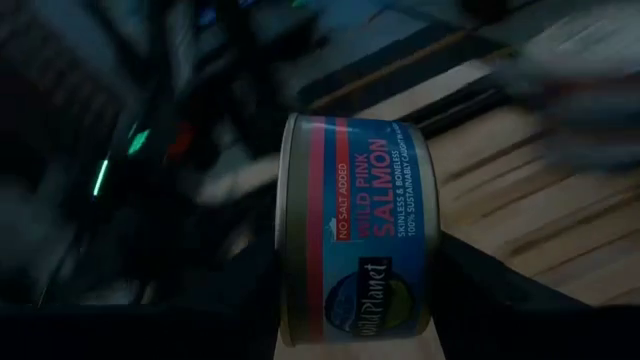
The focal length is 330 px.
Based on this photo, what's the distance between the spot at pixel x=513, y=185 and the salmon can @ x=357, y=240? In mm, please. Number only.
210

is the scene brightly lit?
no, it's pretty dark

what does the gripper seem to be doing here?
holding and moving a can

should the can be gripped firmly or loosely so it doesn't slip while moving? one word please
firmly

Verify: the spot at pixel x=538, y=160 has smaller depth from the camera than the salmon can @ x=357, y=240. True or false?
false

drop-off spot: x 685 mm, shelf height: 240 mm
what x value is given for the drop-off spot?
the drop-off spot's x value is 685 mm.

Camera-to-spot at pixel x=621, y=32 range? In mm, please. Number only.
189

